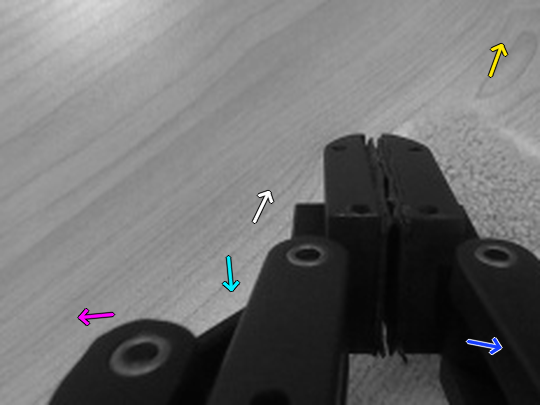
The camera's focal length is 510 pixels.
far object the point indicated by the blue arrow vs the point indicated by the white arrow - the point indicated by the white arrow
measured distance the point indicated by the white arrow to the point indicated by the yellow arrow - 95 mm
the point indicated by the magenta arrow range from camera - 139 mm
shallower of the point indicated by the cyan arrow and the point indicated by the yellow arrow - the point indicated by the cyan arrow
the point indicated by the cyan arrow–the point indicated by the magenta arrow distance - 39 mm
